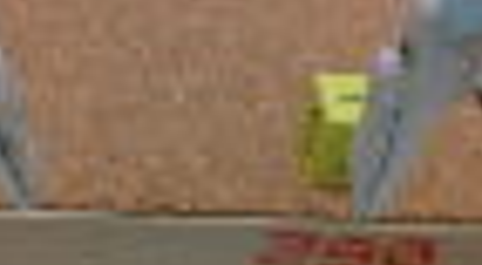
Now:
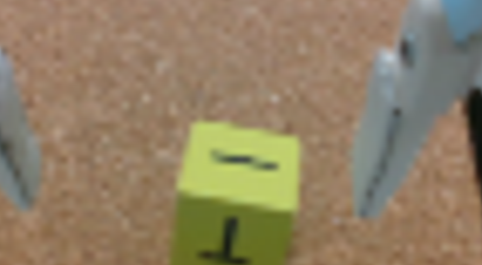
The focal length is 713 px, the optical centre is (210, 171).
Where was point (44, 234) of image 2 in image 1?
[210, 171]
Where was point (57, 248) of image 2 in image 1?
[225, 179]
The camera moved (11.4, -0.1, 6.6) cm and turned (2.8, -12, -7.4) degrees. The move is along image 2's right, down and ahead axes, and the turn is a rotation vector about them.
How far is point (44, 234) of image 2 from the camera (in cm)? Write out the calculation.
Same point in image 1: (210, 171)
Lens distortion: small
With the camera's turn undone = (210, 171) rotated by (-2.8, 12, 7.4) degrees = (359, 216)
Shift in x = 359 - 44 = 315 px
Pixels from centre = 359 - 210 = 149 px
Depth = (focal length × move right - pixels from centre × move ahead) / shift = (713 × 11.4 - 149 × 6.6) / 315 = (8128.2 - 983.4) / 315 = 7144.8 / 315 = 22.7 cm
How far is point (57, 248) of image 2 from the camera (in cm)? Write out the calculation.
Same point in image 1: (225, 179)
Lens distortion: small
With the camera's turn undone = (225, 179) rotated by (-2.8, 12, 7.4) degrees = (374, 226)
Shift in x = 374 - 57 = 317 px
Pixels from centre = 374 - 210 = 164 px
Depth = (focal length × move right - pixels from centre × move ahead) / shift = (713 × 11.4 - 164 × 6.6) / 317 = (8128.2 - 1082.4) / 317 = 7045.8 / 317 = 22.2 cm
